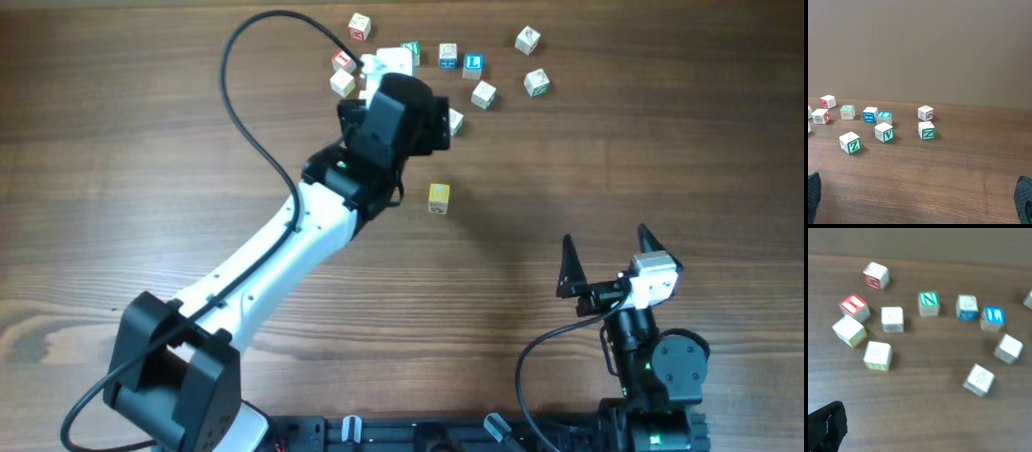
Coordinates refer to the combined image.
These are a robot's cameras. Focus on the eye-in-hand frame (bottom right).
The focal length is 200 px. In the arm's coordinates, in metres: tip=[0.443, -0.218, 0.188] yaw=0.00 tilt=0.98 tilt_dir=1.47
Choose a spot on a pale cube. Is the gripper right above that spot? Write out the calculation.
Pale cube: pixel (979, 380)
Where the gripper would land: (920, 439)
Error right in the picture ≈ 0.074 m
Error up in the picture ≈ 0.072 m
Picture right, in the arm's axes = (cos(yaw), sin(yaw)) = (cos(0.00), sin(0.00)) = (1.000, 0.000)
Picture up, in the arm's axes = (-sin(yaw), cos(yaw)) = (0.000, 1.000)
Move = error right × picture right + error up × picture up = 0.074 × (1.000, 0.000) + 0.072 × (0.000, 1.000) = (0.074, 0.072) m
New position = tip + move = (0.443, -0.218) + (0.074, 0.072) = (0.517, -0.146) m
Length of the move = √(0.074² + 0.072²) = 0.103 m
Lined up (within 0.02 m)? 0.103 ≥ 0.02, so no
